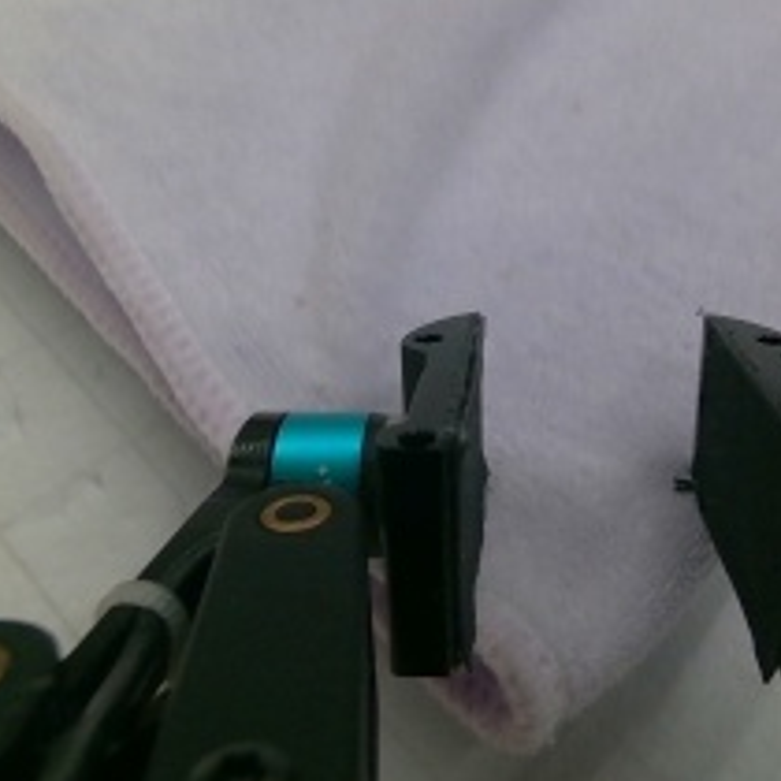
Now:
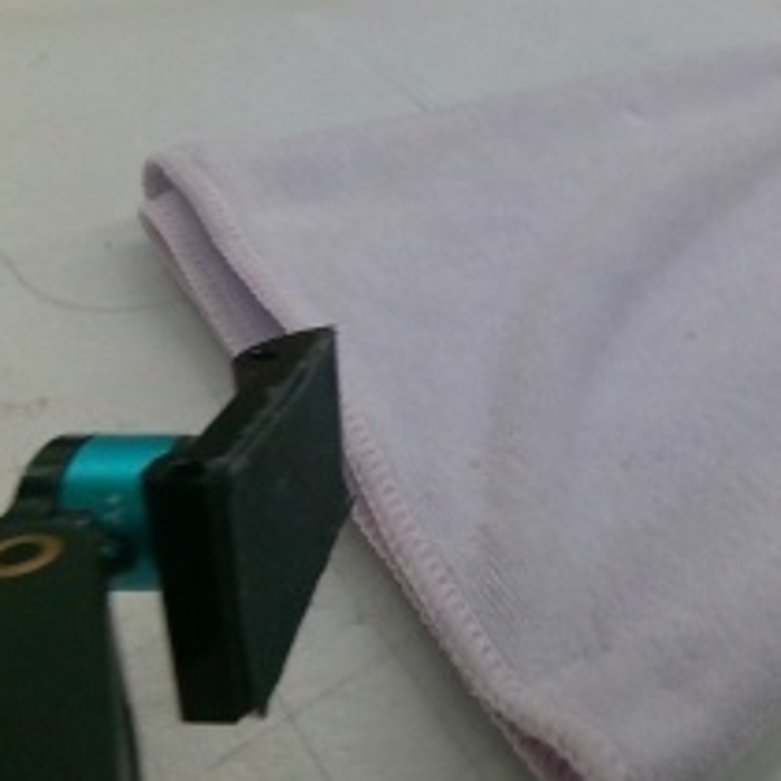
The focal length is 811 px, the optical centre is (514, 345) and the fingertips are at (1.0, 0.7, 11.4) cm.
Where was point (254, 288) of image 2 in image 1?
out of view
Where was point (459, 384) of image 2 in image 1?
[277, 197]
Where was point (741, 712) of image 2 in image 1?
[656, 585]
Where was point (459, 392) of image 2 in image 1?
[278, 207]
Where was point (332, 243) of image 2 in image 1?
[93, 23]
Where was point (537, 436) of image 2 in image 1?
[378, 261]
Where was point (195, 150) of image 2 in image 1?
out of view
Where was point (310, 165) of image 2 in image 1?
out of view
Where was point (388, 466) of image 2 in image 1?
[181, 313]
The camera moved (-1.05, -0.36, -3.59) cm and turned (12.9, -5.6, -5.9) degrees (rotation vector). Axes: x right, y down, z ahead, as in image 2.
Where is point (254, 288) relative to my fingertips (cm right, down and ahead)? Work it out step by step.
Same point in image 1: out of view, so can't triangulate
Depth ~ 17.9 cm
Right of the camera = (x - centre x) * depth / focal length = (254 - 514) * 17.9 / 811 = -5.7 cm
Down from the camera = (y - centre y) * depth / focal length = (288 - 345) * 17.9 / 811 = -1.3 cm
Offset = (right, down, depth) - fingertips = (-5.7, -1.3, 17.9) - (1.0, 0.7, 11.4) = (-6.7, -2.0, 6.5) cm
Between the fingers? no
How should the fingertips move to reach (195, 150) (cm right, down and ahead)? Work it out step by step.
Same point in image 1: out of view, so can't triangulate
Depth ~ 20.8 cm
Right of the camera = (x - centre x) * depth / focal length = (195 - 514) * 20.8 / 811 = -8.2 cm
Down from the camera = (y - centre y) * depth / focal length = (150 - 345) * 20.8 / 811 = -5.0 cm
Offset = (right, down, depth) - fingertips = (-8.2, -5.0, 20.8) - (1.0, 0.7, 11.4) = (-9.2, -5.7, 9.4) cm
Between the fingers? no
